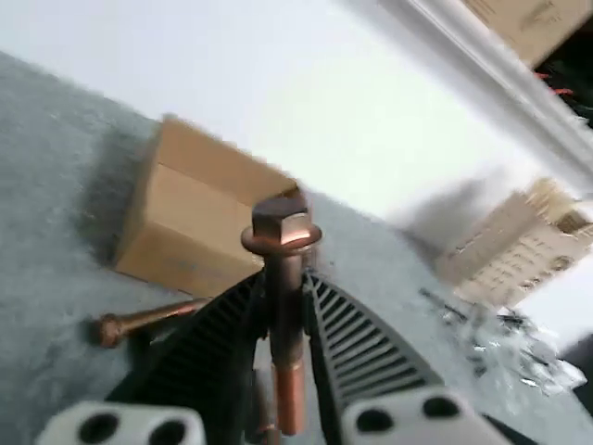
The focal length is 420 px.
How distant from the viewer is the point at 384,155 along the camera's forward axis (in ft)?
1.809

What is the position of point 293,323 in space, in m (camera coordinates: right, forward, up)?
(-0.001, 0.117, -0.028)

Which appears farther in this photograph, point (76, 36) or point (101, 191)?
point (76, 36)

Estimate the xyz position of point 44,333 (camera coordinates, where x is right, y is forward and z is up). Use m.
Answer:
(-0.138, 0.228, -0.060)

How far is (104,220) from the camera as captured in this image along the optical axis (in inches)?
12.43

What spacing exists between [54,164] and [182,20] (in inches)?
7.11

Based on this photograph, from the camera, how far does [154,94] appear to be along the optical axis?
1.419ft

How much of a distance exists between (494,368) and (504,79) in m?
0.353

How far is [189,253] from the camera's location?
0.892 ft

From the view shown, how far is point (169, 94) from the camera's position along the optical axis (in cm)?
43.6

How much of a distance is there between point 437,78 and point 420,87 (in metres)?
0.022

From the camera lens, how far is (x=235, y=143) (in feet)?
1.605

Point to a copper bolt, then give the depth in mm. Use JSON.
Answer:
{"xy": [283, 235], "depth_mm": 100}

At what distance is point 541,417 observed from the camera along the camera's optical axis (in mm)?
514

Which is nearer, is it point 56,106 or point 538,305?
point 56,106

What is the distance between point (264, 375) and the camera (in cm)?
29.0

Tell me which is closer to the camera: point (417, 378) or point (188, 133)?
point (417, 378)

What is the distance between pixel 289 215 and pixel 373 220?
1.789 feet
